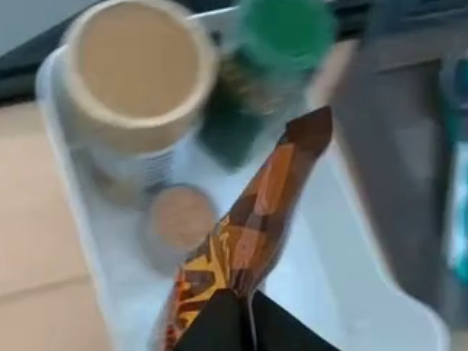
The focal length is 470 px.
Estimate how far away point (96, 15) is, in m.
0.180
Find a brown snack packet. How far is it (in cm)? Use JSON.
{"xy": [231, 262], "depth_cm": 10.6}
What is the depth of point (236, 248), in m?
0.107
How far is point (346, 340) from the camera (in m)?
0.275
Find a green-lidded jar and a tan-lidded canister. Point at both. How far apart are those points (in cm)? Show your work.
Green-lidded jar: pixel (276, 48), depth ≈ 19.3 cm
Tan-lidded canister: pixel (141, 51), depth ≈ 17.9 cm
Difference in the image plane ≈ 5.5 cm
Depth difference = 19.3 − 17.9 = 1.4 cm
Distance = √(difference in the image plane² + depth difference²) = √(5.5² + 1.4²) = 5.7 cm
